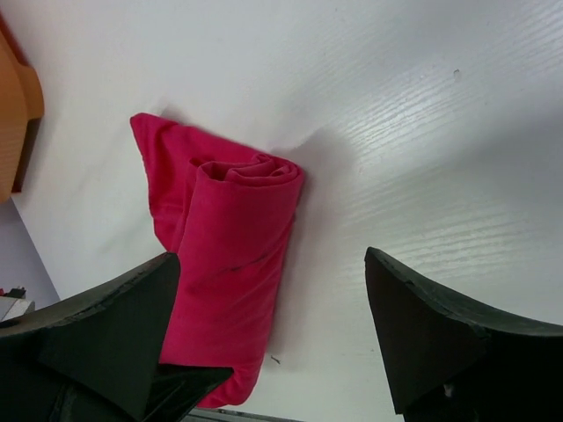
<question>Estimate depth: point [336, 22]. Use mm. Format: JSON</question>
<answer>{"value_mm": 214}</answer>
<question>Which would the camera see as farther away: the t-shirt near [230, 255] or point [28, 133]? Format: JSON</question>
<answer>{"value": "point [28, 133]"}</answer>
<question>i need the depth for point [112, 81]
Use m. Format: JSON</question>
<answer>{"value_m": 0.369}</answer>
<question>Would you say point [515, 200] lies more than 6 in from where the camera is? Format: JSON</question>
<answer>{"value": true}</answer>
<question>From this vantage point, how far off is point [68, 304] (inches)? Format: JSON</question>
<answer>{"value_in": 3.5}</answer>
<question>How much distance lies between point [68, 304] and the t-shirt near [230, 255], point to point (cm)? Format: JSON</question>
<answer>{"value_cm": 14.8}</answer>
